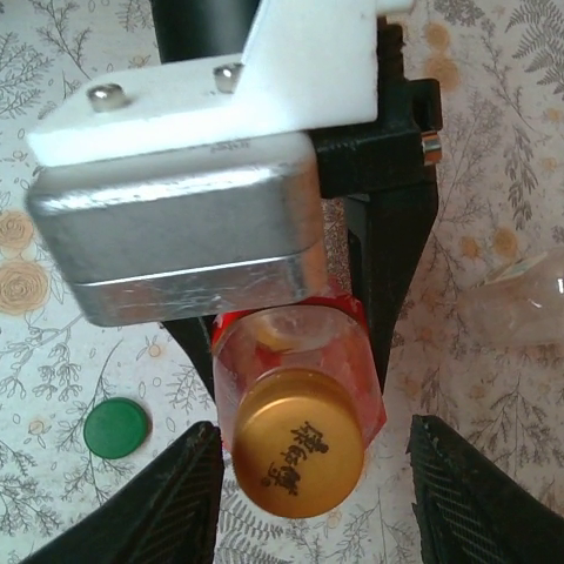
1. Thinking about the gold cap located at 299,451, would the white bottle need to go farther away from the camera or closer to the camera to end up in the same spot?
Closer.
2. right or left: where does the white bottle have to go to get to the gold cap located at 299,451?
Left.
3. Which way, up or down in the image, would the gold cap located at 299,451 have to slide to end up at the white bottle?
Up.
